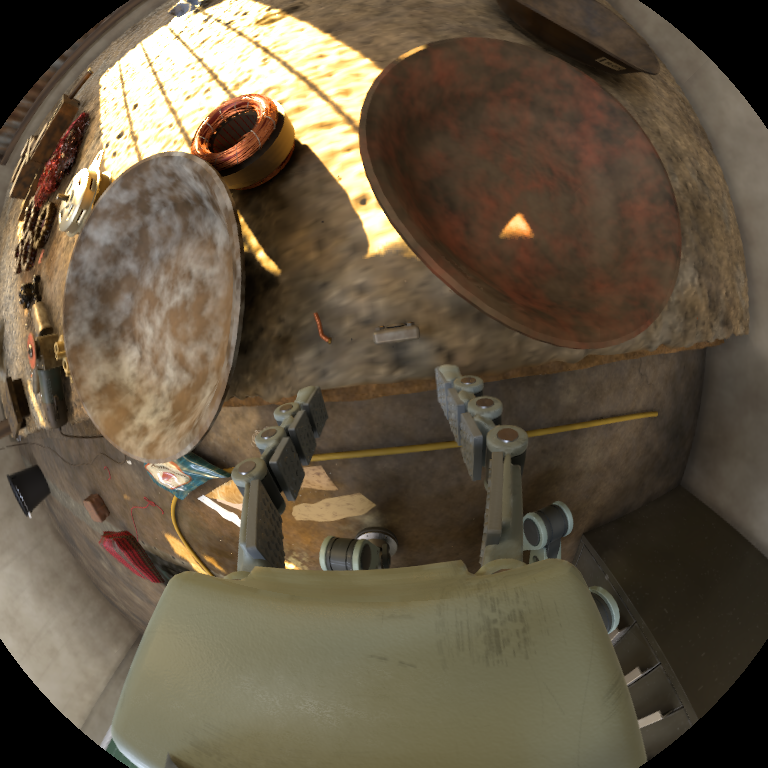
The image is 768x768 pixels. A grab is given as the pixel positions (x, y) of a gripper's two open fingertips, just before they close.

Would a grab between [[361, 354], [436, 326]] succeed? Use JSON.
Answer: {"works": false, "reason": "blocked"}

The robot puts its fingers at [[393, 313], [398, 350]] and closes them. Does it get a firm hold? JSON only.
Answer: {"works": true}

